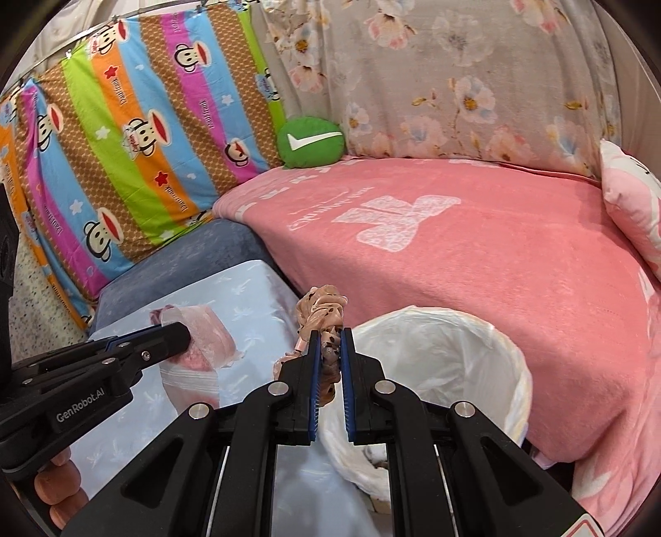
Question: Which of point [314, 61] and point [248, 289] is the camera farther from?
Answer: Point [314, 61].

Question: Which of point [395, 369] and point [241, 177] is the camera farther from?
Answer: Point [241, 177].

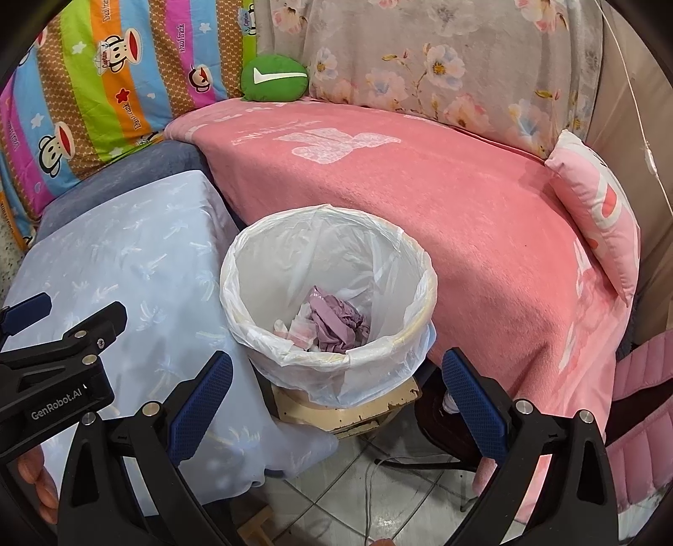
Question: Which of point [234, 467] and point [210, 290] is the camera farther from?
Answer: Point [210, 290].

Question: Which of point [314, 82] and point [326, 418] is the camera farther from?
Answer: Point [314, 82].

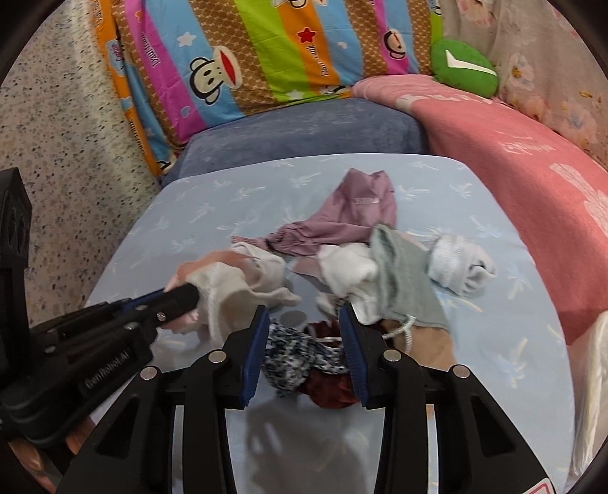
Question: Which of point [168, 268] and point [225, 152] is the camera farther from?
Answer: Point [225, 152].

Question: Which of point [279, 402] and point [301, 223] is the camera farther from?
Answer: Point [301, 223].

